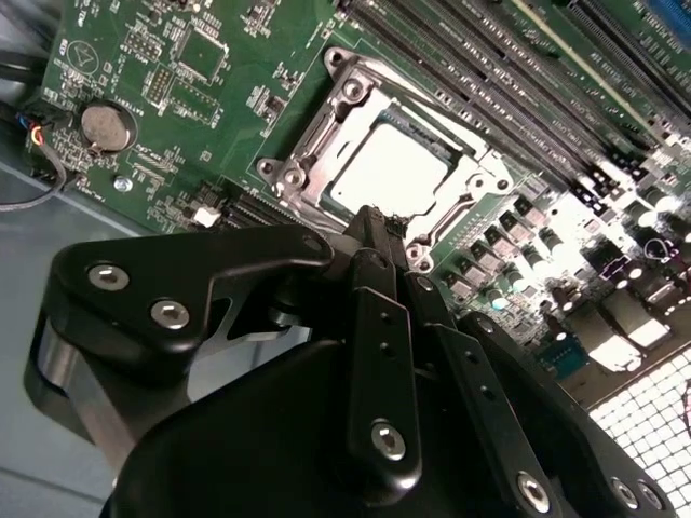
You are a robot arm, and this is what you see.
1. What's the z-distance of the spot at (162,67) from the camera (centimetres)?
17.4 cm
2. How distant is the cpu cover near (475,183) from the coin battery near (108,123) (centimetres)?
16.2 cm
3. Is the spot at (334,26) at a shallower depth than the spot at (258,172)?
yes
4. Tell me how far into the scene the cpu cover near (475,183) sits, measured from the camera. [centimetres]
19.3 cm
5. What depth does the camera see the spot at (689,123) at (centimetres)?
17.5 cm
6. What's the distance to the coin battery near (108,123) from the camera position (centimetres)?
18.0 cm
